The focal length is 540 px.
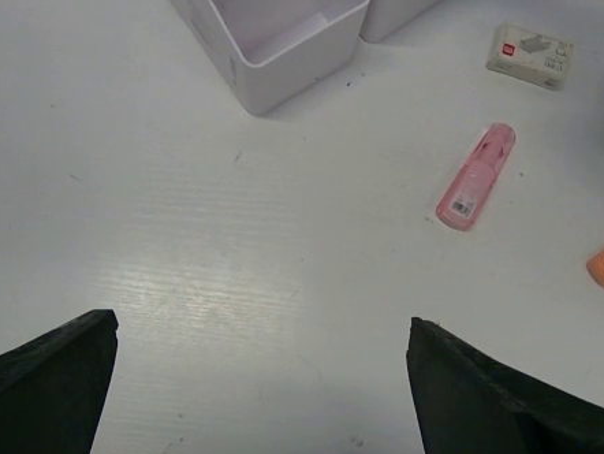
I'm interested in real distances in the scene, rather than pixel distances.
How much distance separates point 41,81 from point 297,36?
0.626 feet

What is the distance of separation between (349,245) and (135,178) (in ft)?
0.518

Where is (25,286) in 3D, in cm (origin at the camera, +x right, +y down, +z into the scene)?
(-19.0, 4.1, 35.7)

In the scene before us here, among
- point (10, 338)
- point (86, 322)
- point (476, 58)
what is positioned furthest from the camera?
point (476, 58)

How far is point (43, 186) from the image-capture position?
37.4 cm

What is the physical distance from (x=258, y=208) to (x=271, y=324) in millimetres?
82

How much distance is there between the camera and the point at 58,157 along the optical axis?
38.0 centimetres

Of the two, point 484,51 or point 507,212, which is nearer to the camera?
point 507,212

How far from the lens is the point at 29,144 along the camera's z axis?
0.381 metres

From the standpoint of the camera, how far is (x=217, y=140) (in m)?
0.390

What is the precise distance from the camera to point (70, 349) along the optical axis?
0.115 metres

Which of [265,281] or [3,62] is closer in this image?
[265,281]

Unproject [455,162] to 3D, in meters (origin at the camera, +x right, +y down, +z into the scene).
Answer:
(0.111, -0.046, 0.397)

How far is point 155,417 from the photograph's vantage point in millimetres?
342

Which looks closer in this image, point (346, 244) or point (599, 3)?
point (346, 244)

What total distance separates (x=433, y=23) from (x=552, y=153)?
5.21 inches

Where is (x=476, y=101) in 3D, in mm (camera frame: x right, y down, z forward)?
(129, -92, 410)

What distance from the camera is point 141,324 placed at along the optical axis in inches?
14.00

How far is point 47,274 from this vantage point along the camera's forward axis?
36.0 cm

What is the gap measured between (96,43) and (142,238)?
0.508 ft

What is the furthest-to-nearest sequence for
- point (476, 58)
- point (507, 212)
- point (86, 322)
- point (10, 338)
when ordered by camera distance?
point (476, 58), point (507, 212), point (10, 338), point (86, 322)

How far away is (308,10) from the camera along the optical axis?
15.75 inches
